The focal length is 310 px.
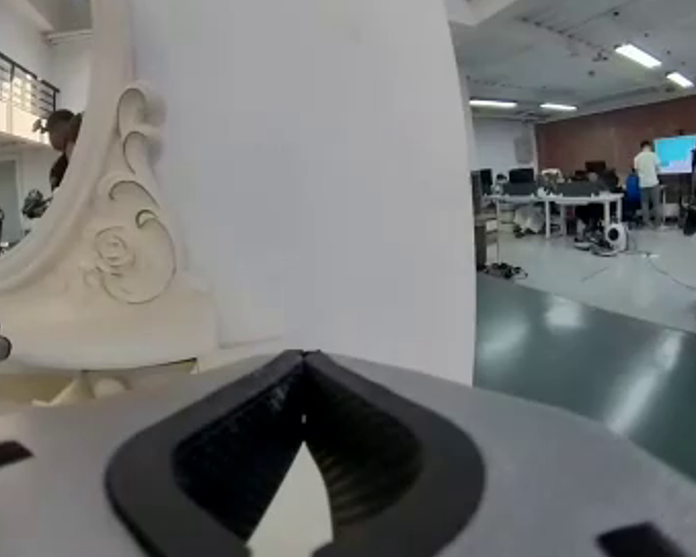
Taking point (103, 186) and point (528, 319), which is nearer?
point (103, 186)

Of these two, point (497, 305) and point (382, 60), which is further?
point (497, 305)

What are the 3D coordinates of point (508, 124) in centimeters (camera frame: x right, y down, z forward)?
(309.5, -270.7, 505.9)

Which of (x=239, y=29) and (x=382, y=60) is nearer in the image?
(x=239, y=29)

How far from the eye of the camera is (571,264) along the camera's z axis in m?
3.59

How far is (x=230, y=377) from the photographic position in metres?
0.10

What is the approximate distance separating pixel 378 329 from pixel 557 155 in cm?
644.8

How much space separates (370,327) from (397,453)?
0.52 metres

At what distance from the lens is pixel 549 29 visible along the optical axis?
2.43 metres

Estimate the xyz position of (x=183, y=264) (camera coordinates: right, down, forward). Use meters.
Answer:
(-0.231, -0.013, 0.404)

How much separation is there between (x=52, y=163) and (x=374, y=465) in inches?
20.77

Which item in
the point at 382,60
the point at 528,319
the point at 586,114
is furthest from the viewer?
the point at 586,114

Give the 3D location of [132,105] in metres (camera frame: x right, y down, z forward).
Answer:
(-0.292, -0.222, 0.311)

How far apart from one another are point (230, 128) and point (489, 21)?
3052 mm

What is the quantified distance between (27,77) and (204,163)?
34.4 centimetres

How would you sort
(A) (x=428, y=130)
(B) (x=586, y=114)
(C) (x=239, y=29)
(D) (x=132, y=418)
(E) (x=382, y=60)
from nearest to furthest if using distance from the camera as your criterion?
(D) (x=132, y=418)
(C) (x=239, y=29)
(E) (x=382, y=60)
(A) (x=428, y=130)
(B) (x=586, y=114)

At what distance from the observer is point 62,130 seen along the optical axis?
0.30m

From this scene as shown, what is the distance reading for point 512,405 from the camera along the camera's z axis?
81 mm

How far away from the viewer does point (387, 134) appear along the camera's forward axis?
0.52 metres

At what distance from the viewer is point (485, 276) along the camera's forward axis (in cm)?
334.0

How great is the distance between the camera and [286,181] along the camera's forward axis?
1.530 ft

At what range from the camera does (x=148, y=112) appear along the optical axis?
33.6cm

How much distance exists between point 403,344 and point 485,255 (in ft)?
11.61
